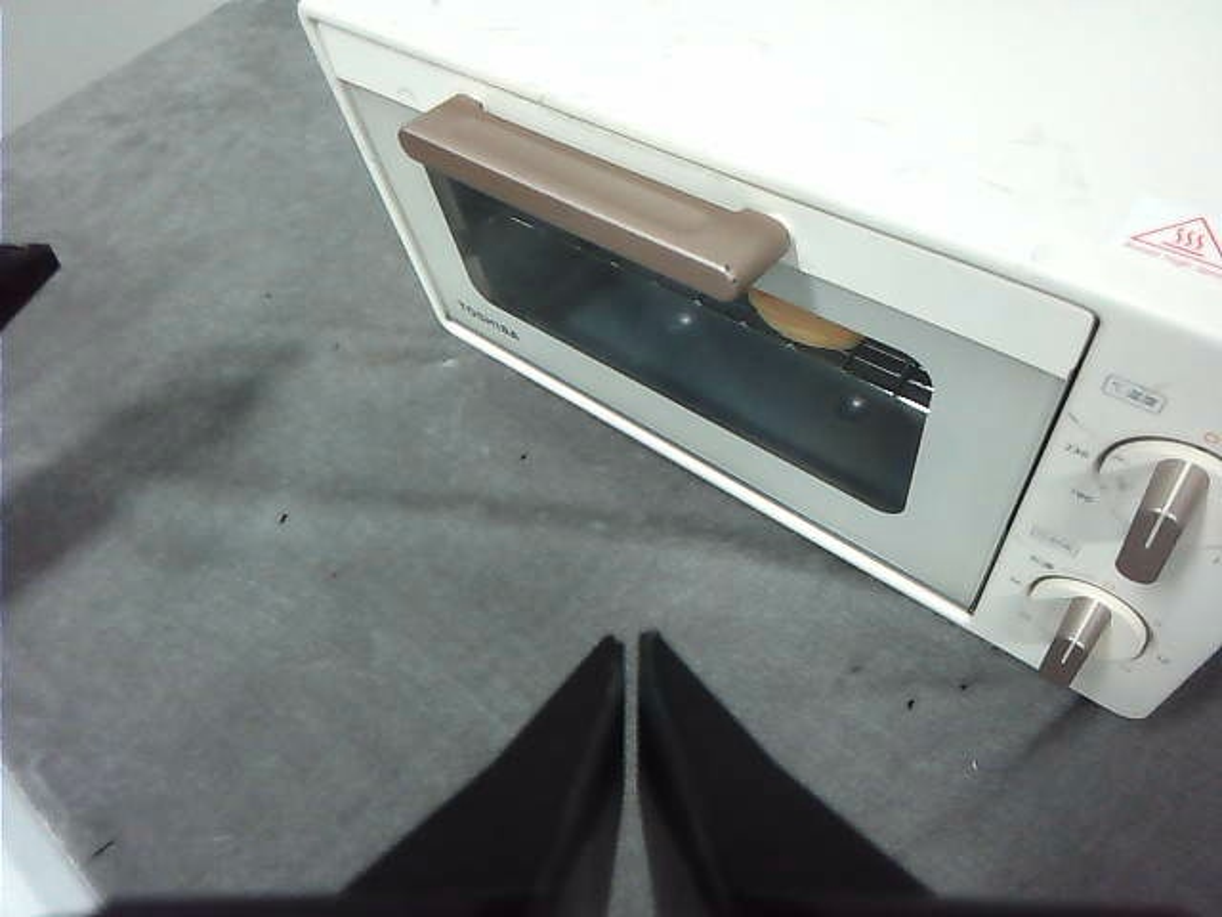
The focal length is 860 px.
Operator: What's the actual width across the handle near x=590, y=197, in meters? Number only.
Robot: 0.025
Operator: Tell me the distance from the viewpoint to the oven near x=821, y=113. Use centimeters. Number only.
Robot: 23.5
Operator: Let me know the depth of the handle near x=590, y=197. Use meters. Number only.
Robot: 0.249
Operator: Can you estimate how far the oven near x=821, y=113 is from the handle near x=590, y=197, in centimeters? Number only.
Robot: 6.7
